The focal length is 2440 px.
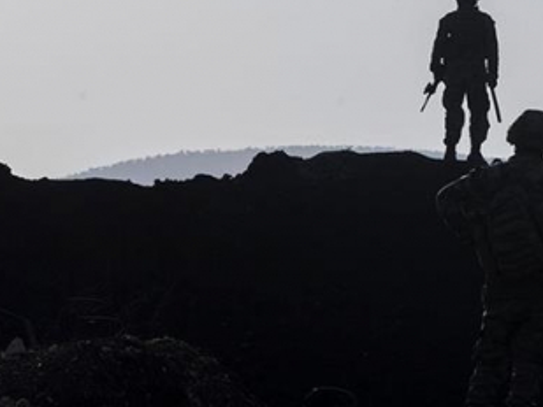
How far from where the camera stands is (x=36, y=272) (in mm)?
26051

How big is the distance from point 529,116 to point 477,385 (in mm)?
1646

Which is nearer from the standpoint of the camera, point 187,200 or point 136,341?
point 136,341

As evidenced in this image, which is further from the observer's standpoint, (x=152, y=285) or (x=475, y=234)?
(x=152, y=285)

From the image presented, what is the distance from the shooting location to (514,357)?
1434 centimetres

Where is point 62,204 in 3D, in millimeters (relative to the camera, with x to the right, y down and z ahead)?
(-2314, 8, 27232)

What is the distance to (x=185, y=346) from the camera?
18959mm

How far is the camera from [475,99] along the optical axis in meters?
24.2

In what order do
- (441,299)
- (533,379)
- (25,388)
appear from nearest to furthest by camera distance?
(533,379)
(25,388)
(441,299)

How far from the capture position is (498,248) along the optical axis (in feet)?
47.3

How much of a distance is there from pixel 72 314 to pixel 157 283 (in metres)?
1.06

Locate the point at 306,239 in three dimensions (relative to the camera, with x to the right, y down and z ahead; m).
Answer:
(0.36, 0.36, 24.76)

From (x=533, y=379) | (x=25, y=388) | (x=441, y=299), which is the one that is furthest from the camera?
(x=441, y=299)

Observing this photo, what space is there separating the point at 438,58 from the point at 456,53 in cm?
29

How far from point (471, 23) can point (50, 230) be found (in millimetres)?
5619

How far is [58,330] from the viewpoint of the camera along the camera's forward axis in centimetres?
2379

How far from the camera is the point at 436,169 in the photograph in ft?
83.0

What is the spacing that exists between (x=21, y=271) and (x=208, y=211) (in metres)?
2.08

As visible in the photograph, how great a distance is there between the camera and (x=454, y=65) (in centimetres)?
2403

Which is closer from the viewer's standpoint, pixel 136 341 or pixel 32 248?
pixel 136 341

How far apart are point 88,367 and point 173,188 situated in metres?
9.35

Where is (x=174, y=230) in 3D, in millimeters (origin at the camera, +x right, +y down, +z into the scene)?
(-1015, 286, 25797)

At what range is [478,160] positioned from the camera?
25.4m
